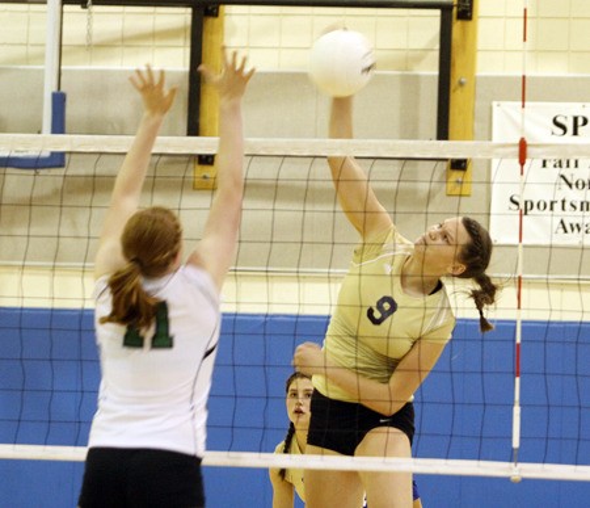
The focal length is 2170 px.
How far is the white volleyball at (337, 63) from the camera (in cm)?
868.0
